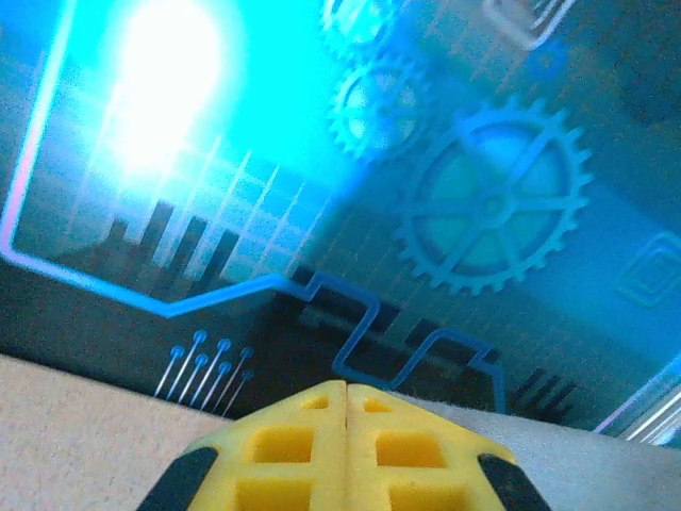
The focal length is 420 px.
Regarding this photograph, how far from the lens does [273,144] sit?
0.484 m

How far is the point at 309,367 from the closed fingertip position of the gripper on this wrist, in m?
0.578

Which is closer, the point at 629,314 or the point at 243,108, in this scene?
the point at 243,108

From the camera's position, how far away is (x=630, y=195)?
1.932 ft

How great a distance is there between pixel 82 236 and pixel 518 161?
22.02 inches

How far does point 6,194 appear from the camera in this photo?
1.521 ft

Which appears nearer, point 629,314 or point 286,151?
point 286,151

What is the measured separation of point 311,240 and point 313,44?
233 mm

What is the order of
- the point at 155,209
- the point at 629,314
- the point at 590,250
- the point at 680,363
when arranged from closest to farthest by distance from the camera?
the point at 155,209 → the point at 590,250 → the point at 629,314 → the point at 680,363

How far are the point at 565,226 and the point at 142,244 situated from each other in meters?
0.583

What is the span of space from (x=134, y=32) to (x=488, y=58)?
0.383 metres

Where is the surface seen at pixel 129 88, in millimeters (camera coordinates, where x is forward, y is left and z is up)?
(433, 223, 175)

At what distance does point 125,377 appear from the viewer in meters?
0.605

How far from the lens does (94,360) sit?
1.915 feet

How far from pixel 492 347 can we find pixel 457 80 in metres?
0.431

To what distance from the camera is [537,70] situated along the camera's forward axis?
0.489 metres

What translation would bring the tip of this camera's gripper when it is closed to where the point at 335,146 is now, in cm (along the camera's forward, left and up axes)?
(40.4, 0.7, 16.4)

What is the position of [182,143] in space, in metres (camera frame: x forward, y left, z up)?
(0.467, 0.179, 0.127)

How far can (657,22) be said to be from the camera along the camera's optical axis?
0.481 m

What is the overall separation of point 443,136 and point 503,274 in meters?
0.240

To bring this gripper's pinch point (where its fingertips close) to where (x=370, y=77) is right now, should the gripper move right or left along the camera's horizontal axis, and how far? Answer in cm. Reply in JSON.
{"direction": "right", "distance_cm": 3.3}

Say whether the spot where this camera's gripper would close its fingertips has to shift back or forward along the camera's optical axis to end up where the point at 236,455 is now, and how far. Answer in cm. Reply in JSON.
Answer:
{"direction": "back", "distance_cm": 3.0}

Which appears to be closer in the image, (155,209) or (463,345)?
(155,209)

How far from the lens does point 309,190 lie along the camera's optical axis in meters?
0.518

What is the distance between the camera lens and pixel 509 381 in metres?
0.734

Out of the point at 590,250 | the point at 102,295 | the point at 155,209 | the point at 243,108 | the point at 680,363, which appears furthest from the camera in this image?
the point at 680,363

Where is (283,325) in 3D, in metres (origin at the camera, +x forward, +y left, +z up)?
(0.607, 0.083, -0.103)
